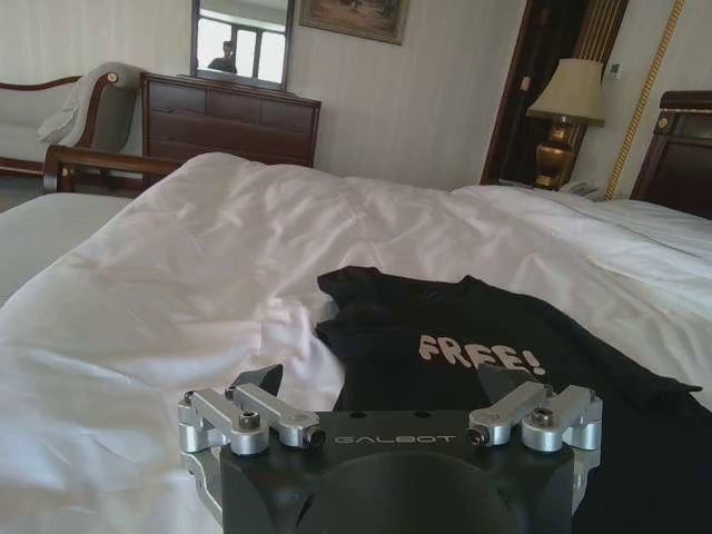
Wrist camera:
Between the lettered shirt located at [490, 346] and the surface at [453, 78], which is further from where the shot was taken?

The surface at [453, 78] is the more distant one.

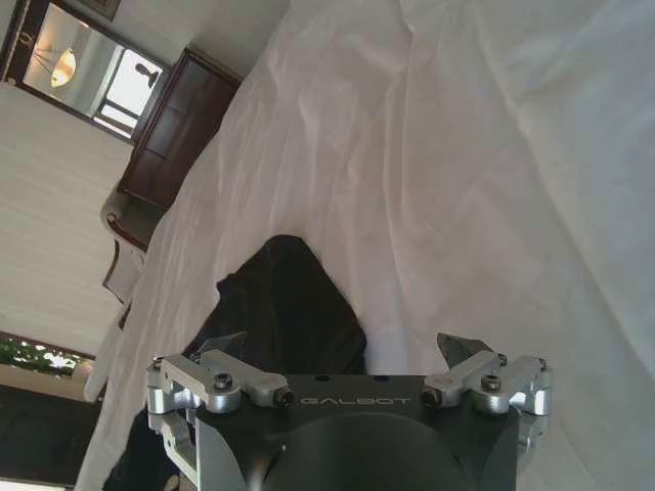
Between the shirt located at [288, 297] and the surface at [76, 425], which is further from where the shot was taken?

The surface at [76, 425] is the more distant one.

